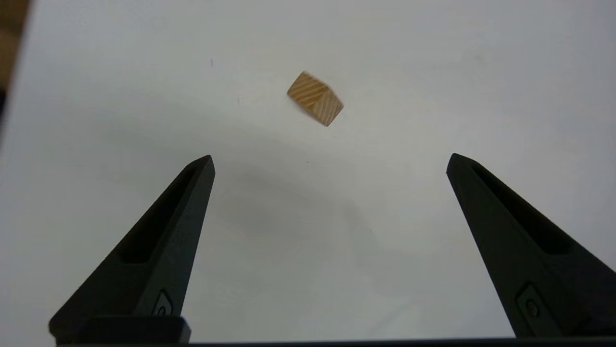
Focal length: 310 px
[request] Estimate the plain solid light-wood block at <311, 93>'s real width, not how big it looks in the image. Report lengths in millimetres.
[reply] Somewhere near 28 millimetres.
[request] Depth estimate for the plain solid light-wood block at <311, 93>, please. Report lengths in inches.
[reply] Maybe 10.7 inches.
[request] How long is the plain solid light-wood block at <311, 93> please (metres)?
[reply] It measures roughly 0.048 metres.
